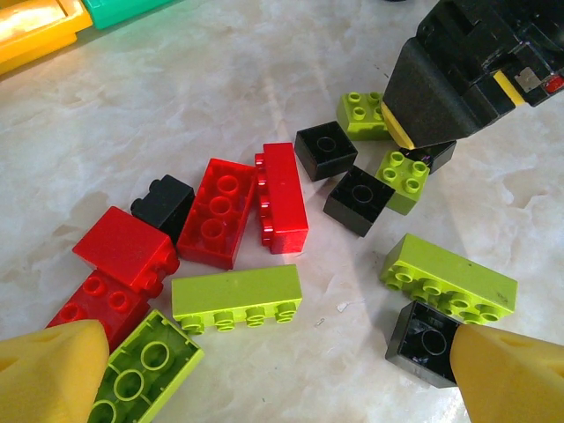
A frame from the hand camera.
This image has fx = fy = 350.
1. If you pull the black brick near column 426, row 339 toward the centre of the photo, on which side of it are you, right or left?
left
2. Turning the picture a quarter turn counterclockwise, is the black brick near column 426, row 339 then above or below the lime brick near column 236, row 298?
above
